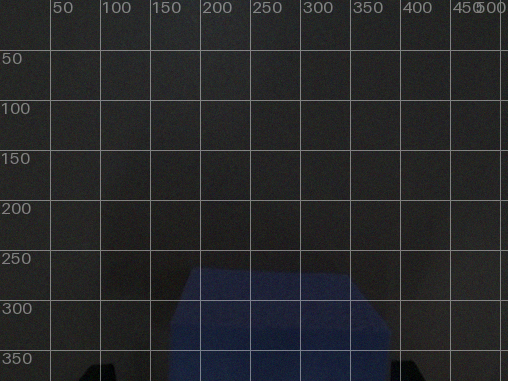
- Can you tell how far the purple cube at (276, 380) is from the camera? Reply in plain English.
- Looks like 120 millimetres.
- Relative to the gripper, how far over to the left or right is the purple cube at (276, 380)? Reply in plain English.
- Probably 8 millimetres right.
